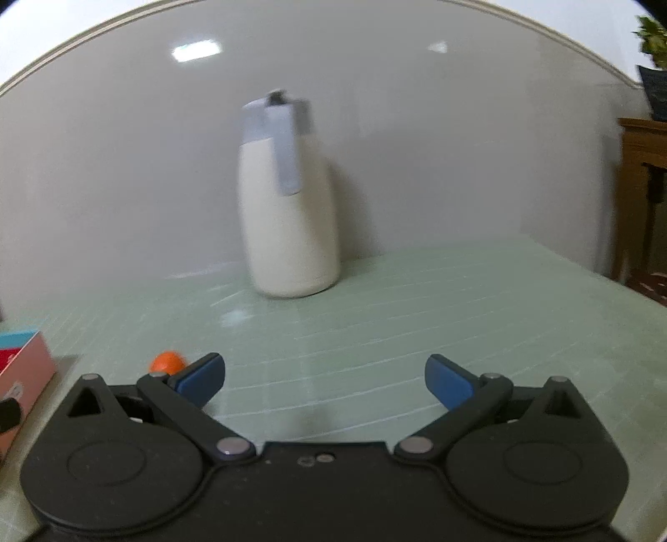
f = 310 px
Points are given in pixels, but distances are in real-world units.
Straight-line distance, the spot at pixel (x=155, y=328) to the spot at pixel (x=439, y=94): 594 millimeters.
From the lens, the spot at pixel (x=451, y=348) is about 268 millimeters away.
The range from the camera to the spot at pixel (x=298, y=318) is 357 millimeters.
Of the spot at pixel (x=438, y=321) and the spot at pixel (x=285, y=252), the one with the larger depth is the spot at pixel (x=285, y=252).
